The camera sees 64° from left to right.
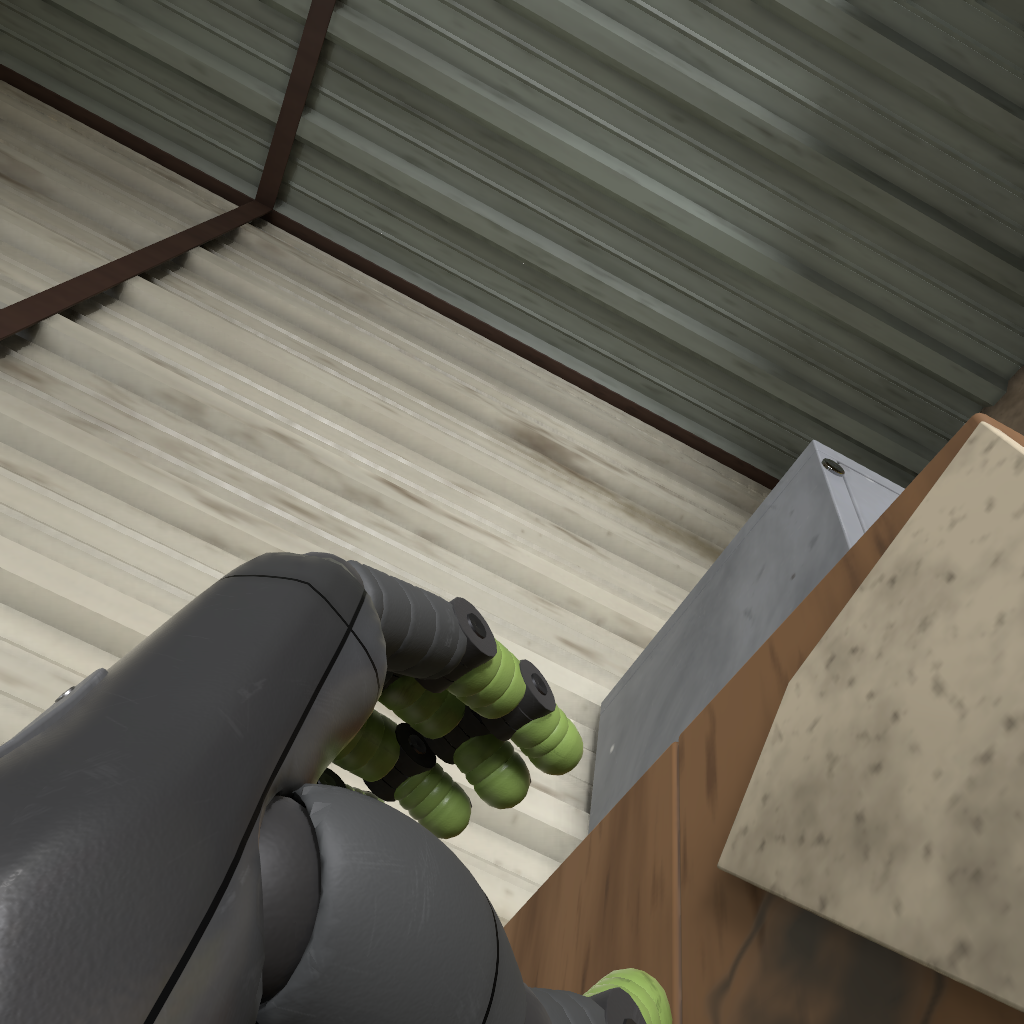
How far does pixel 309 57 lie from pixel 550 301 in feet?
2.062

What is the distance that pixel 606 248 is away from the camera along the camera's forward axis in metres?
1.603

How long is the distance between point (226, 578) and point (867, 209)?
1617mm

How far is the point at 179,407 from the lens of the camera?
106.4cm

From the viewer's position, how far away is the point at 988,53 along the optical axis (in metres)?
1.344

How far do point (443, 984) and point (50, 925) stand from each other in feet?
0.152

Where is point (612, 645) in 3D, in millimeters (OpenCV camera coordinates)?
(136, 181, 1107)

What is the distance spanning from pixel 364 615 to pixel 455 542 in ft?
3.192

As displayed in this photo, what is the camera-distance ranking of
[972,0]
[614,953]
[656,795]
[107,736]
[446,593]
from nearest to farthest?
[107,736] < [614,953] < [656,795] < [446,593] < [972,0]

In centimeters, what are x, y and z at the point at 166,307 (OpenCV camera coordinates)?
(-51.3, -30.3, 121.2)

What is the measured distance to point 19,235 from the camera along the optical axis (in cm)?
118.9

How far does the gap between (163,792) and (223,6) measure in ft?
5.827

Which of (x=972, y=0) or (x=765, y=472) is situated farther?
(x=765, y=472)

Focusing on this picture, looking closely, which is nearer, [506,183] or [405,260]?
[506,183]

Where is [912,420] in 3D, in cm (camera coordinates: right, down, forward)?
(82.4, -18.8, 168.0)

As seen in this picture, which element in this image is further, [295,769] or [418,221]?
[418,221]

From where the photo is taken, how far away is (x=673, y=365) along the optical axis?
1.702 meters

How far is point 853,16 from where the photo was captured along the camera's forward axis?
4.378 feet

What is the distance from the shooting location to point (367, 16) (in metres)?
1.469

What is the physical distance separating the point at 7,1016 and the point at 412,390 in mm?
1366

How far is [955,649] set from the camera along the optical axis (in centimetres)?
21.8

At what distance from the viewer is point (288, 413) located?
1180 millimetres

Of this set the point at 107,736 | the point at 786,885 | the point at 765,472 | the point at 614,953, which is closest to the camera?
the point at 107,736
